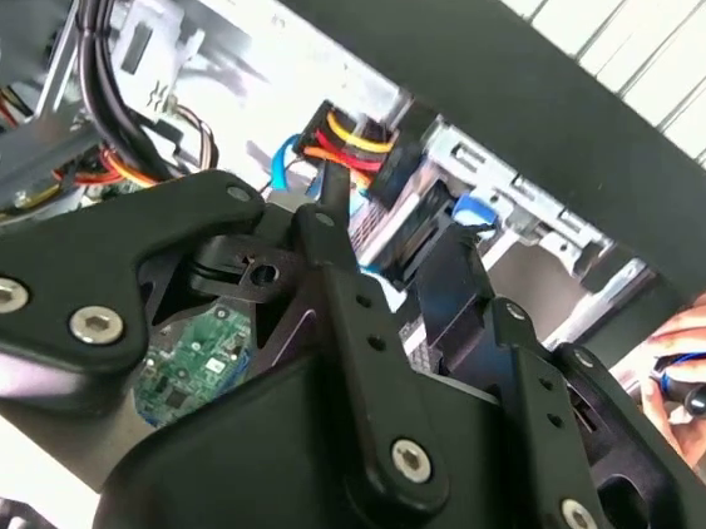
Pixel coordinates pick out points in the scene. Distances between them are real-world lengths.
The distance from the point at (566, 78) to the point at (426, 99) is 4.2 cm.
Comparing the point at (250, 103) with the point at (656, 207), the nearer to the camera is the point at (656, 207).
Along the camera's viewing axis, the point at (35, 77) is 29.2 cm out.
